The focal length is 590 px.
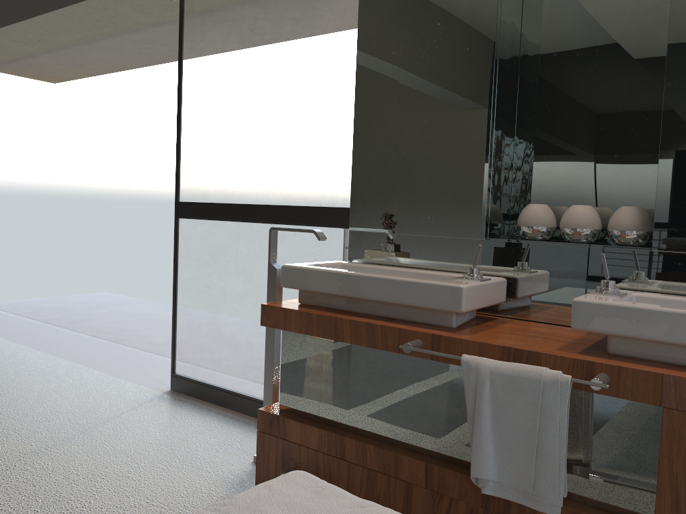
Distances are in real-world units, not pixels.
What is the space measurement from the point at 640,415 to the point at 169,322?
4511mm

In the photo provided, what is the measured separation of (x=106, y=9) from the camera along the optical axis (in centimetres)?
386

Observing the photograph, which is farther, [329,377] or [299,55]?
[299,55]

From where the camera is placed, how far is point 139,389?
11.2 feet

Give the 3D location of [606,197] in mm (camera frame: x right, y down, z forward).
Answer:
(944, -191, 2128)

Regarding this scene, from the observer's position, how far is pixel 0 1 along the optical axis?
14.3ft

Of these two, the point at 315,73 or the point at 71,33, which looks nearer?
the point at 71,33

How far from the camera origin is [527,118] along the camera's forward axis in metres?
2.29

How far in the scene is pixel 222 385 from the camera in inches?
310

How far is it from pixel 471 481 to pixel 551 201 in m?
1.08

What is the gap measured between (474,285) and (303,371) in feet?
2.36

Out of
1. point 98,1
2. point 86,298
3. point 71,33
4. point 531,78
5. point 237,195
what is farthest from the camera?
point 86,298

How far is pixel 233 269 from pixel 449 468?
412cm

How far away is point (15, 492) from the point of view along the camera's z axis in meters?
2.15

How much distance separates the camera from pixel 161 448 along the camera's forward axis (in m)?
2.59

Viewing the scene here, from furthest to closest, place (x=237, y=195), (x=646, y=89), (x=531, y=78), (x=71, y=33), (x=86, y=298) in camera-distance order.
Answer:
(x=86, y=298) > (x=237, y=195) > (x=71, y=33) > (x=531, y=78) > (x=646, y=89)

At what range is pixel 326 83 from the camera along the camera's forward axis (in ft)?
17.2

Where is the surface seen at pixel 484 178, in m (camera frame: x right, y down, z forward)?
(0.51, -0.26, 2.15)

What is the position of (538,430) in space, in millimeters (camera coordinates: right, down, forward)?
(499, 458, 1514)

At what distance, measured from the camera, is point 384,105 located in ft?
7.93

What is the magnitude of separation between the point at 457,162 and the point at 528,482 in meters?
1.15

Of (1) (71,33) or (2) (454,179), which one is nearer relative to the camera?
(2) (454,179)

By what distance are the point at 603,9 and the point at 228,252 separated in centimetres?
414
